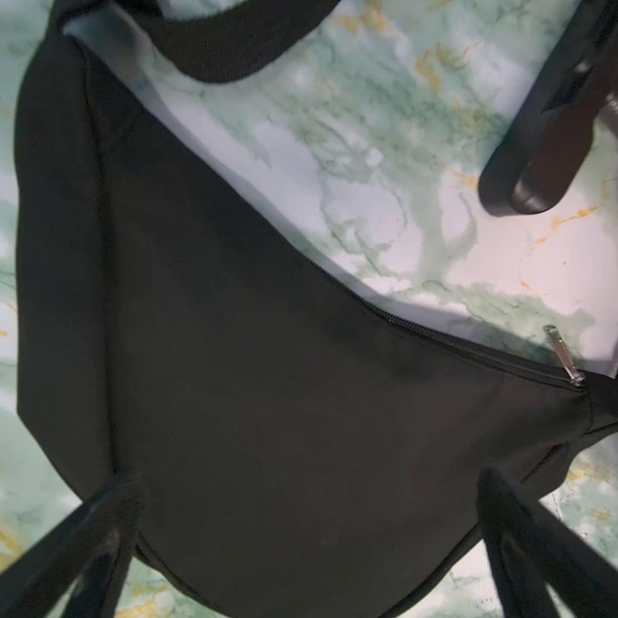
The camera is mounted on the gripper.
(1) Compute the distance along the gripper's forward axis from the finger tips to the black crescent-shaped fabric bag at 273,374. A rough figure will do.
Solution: 0.07 meters
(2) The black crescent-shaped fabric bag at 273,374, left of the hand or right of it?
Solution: Left
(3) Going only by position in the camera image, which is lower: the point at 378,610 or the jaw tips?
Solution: The point at 378,610
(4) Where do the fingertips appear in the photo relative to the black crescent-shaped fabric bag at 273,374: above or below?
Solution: Below
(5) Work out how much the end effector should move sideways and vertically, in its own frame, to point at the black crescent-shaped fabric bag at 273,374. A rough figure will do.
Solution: Left: 0.01 meters / down: 0.02 meters
